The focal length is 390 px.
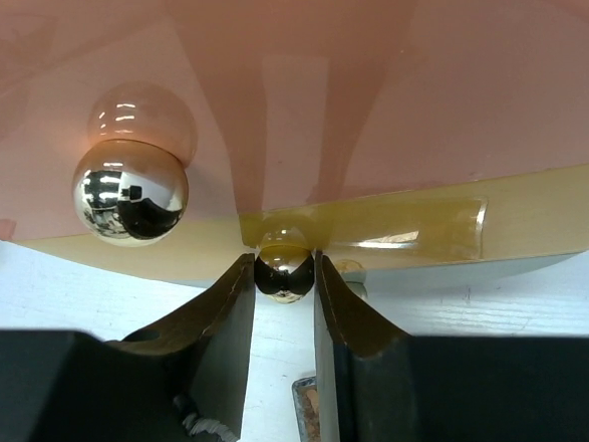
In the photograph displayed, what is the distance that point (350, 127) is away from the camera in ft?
0.275

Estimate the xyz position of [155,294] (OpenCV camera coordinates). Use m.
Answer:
(-0.122, 0.064, 0.344)

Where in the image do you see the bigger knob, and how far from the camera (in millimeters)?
(128, 192), 81 millimeters

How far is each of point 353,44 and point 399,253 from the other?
0.323 feet

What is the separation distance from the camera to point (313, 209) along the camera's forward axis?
0.119 m

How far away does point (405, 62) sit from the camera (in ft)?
0.224

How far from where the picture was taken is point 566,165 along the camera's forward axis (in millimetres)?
91

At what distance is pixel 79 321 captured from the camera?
37.3cm

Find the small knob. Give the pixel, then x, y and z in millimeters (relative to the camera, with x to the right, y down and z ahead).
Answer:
[284,273], at (-4, 19, 140)

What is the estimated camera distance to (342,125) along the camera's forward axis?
8.3 centimetres

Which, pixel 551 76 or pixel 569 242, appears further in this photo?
pixel 569 242

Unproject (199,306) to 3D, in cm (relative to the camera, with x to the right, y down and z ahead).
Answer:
(-2.3, 2.1, 9.5)

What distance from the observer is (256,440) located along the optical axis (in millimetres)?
268

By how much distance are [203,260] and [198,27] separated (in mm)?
119

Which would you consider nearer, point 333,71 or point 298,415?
point 333,71

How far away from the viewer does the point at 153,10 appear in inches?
2.42

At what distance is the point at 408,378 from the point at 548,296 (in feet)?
0.769

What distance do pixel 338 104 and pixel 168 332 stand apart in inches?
2.22

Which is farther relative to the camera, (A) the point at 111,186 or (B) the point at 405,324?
(B) the point at 405,324
